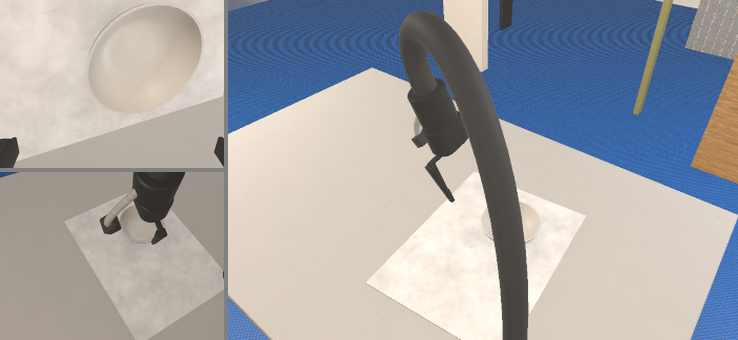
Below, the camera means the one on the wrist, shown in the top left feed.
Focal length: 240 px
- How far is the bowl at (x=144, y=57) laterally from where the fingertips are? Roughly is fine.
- right by 5 cm
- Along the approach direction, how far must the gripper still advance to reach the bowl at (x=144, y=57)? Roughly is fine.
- 21 cm
